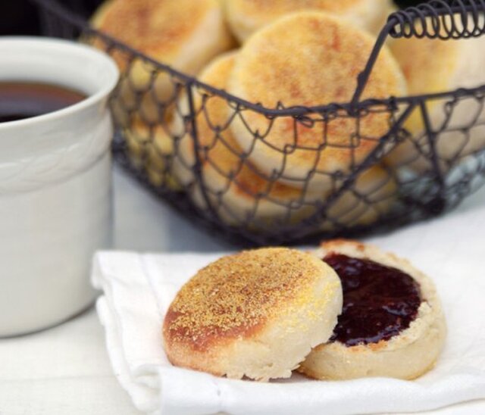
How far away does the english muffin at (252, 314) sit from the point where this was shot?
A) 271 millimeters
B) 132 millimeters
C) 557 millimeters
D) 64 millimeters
C) 557 millimeters
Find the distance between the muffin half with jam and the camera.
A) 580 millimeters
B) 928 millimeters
A) 580 millimeters
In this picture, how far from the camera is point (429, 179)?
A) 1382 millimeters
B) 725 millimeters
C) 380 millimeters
B) 725 millimeters
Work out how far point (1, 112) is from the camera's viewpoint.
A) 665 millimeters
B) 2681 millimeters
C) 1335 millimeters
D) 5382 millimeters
A) 665 millimeters
